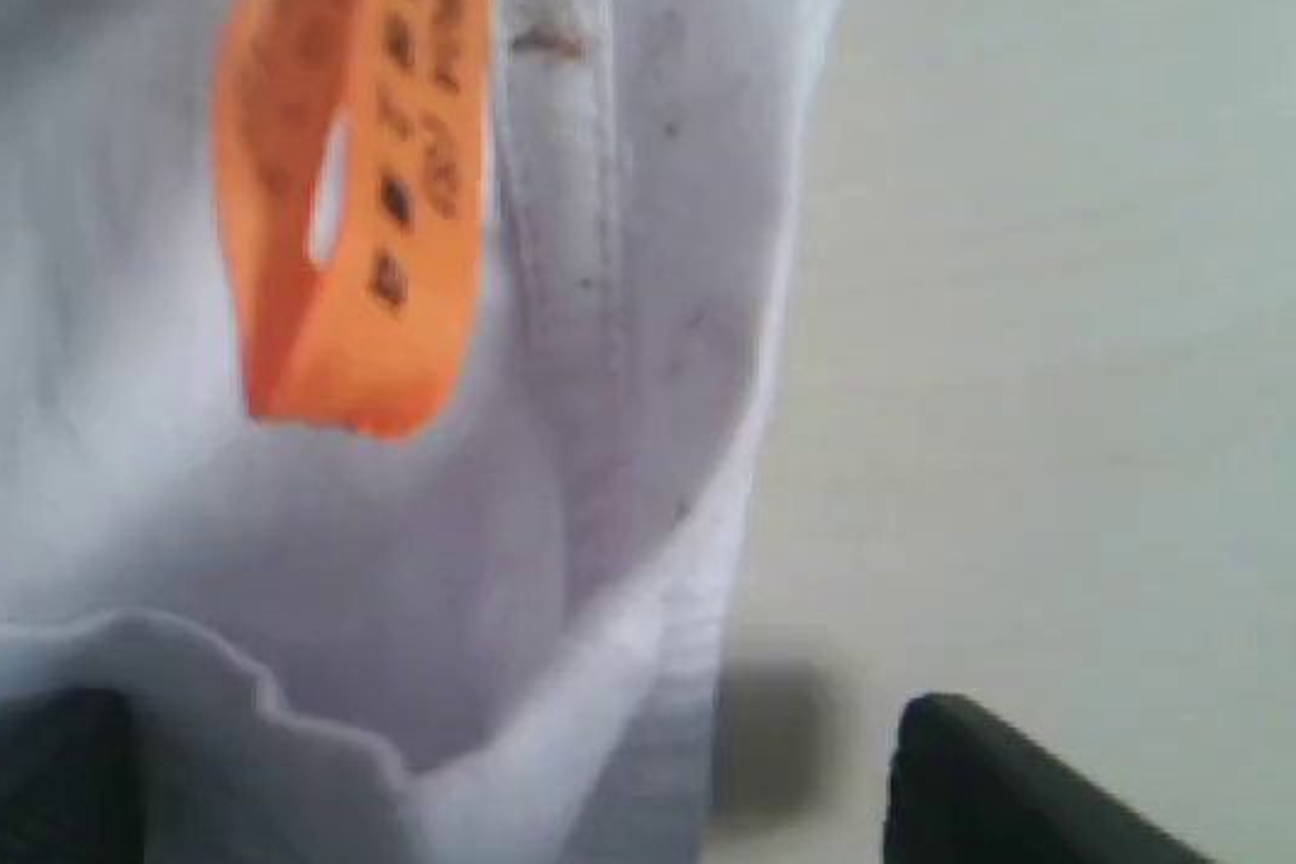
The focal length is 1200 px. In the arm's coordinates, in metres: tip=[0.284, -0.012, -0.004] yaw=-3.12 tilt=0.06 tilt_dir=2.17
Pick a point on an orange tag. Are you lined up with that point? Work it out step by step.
Orange tag: pixel (360, 10)
Where the gripper would land: (504, 766)
Error right in the image ≈ -0.011 m
Error up in the image ≈ 0.072 m
Image right, in the arm's axes = (cos(yaw), sin(yaw)) = (cos(-3.12), sin(-3.12)) = (-1.000, -0.022)
Image up, in the arm's axes = (-sin(yaw), cos(yaw)) = (0.022, -1.000)
Move = error right · image right + error up · image up = -0.011 · (-1.000, -0.022) + 0.072 · (0.022, -1.000) = (0.013, -0.072) m
Goal = tip + move = (0.284, -0.012) + (0.013, -0.072) = (0.297, -0.084) m
Distance to move = √(0.013² + (-0.072)²) = 0.073 m
Lined up (within 0.02 m)? 0.073 ≥ 0.02, so no
